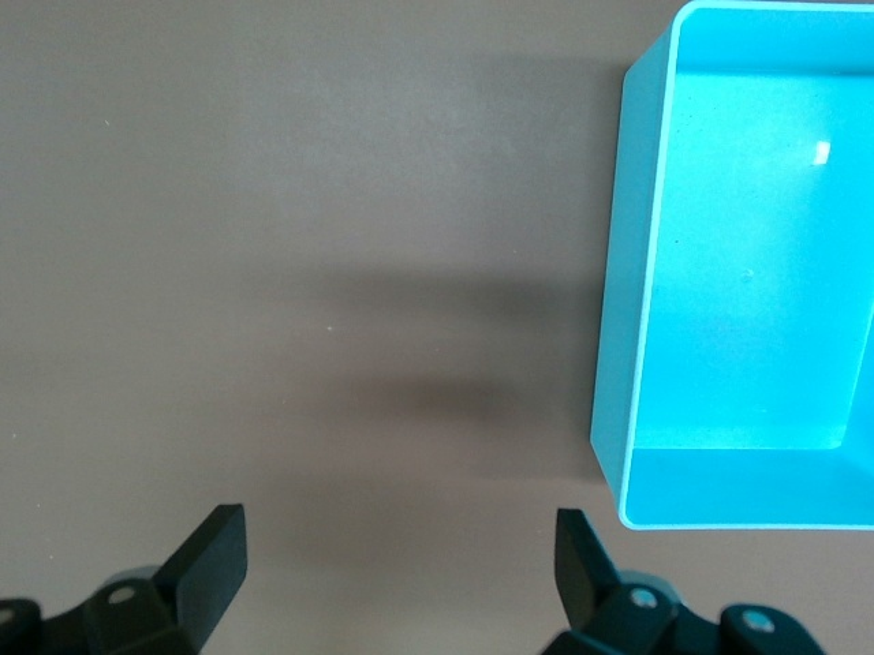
Operator: How much more must the gripper move forward for its fingers to be level with the box at (732, 416)? I need it in inches.
Robot: about 10.8 in
Operator: The box at (732, 416), relative to the gripper: left side or right side?
Robot: right
